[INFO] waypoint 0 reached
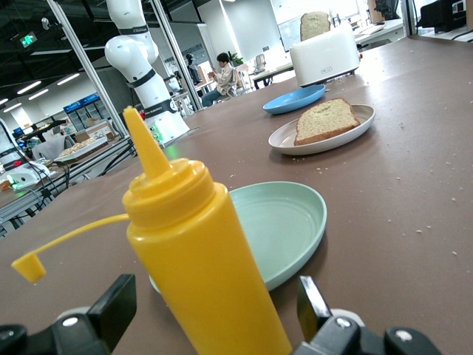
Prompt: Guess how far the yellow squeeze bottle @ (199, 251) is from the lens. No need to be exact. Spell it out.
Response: eleven centimetres

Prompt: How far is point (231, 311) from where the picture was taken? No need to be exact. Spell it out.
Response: twelve centimetres

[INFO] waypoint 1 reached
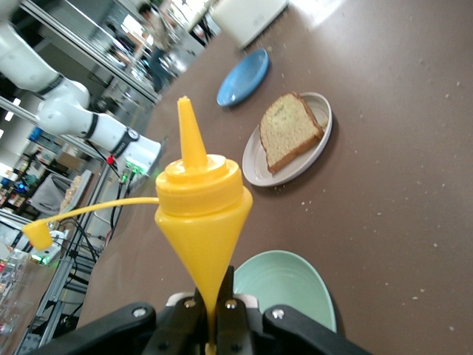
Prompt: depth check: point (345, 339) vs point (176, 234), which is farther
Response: point (176, 234)

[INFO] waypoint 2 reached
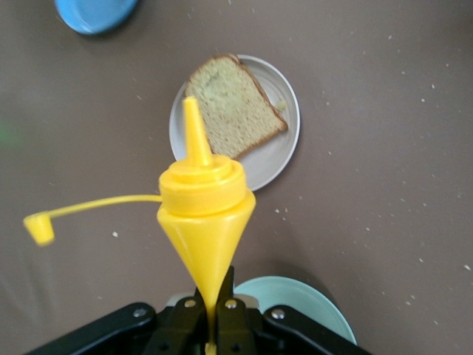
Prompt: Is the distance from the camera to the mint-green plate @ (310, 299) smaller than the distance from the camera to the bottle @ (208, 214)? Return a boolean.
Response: false

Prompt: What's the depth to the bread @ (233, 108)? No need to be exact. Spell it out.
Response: forty centimetres

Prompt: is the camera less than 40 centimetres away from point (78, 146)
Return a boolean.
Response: false

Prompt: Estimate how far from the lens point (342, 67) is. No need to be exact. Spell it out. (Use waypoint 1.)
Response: fifty-four centimetres

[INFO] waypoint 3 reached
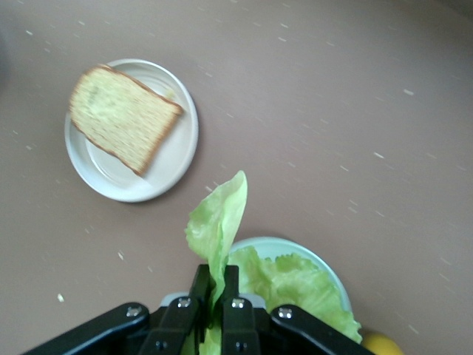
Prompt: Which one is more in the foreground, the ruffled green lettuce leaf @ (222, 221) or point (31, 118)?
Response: the ruffled green lettuce leaf @ (222, 221)

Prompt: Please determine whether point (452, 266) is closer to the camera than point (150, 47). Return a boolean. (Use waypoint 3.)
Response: true

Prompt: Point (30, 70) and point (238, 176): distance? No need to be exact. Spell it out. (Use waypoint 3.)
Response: forty-seven centimetres

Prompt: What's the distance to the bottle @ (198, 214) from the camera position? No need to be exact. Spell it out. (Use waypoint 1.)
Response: eleven centimetres

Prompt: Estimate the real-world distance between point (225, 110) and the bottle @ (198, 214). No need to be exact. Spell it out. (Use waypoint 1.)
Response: seventy-six centimetres

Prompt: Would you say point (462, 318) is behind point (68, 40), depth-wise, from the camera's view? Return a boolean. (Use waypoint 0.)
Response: false

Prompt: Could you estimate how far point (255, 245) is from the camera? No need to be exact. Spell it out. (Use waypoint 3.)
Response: thirty-seven centimetres

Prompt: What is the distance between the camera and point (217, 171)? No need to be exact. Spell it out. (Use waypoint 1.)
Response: twelve centimetres

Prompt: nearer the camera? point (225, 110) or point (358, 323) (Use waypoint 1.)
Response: point (358, 323)

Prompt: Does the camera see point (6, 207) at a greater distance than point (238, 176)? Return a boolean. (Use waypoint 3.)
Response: true

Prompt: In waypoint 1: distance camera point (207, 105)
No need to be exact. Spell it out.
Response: ninety-nine centimetres

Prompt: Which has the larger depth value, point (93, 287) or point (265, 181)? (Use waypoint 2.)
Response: point (93, 287)

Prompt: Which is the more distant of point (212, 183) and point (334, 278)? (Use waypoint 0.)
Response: point (334, 278)

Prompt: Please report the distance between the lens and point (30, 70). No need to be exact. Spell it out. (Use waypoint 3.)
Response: forty-six centimetres

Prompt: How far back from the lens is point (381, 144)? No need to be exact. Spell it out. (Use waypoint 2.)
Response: thirty-six centimetres

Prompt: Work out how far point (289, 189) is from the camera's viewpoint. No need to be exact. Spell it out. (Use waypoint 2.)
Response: forty centimetres

